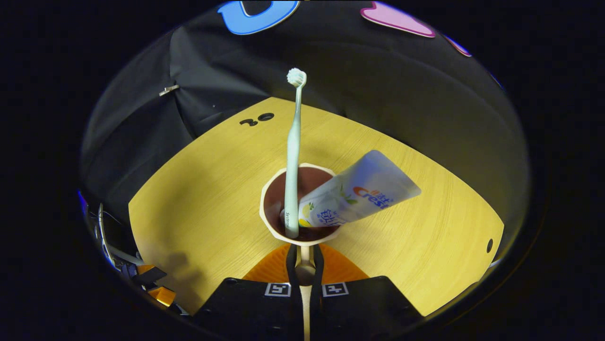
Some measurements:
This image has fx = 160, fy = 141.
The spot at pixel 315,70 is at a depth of 12 inches.
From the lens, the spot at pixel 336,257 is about 4 inches away.
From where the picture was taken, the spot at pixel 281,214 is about 6 inches away.
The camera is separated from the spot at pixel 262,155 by 13 inches.
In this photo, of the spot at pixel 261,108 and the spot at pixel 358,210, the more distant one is the spot at pixel 261,108.
